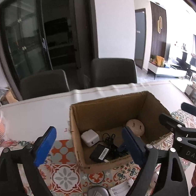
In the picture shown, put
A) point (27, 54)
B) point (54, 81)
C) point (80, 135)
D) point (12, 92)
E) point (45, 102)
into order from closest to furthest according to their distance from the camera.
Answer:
point (80, 135) < point (45, 102) < point (54, 81) < point (27, 54) < point (12, 92)

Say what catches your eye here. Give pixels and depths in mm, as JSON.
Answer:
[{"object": "worktop", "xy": [32, 114], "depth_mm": 388}, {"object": "barcode label", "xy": [104, 154], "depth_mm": 221}]

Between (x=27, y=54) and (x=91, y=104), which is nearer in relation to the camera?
(x=91, y=104)

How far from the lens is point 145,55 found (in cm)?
241.8

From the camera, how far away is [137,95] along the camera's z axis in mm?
257

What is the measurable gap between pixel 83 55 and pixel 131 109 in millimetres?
1371

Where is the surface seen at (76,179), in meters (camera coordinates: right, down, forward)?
(-0.056, 0.240, 0.191)

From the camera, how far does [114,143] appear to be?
280mm

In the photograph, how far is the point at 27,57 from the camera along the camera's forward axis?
103.3 cm

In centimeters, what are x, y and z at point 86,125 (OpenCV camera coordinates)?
(-3.6, 8.7, 27.9)

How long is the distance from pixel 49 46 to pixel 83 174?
3.542 metres

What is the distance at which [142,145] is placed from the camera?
0.073 m

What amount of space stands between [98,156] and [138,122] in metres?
0.179

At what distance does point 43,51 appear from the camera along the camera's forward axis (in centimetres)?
106.8

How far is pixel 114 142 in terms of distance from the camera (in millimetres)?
282

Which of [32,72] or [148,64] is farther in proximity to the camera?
[148,64]

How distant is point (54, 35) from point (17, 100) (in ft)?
8.163

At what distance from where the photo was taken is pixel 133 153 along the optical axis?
2.95 inches
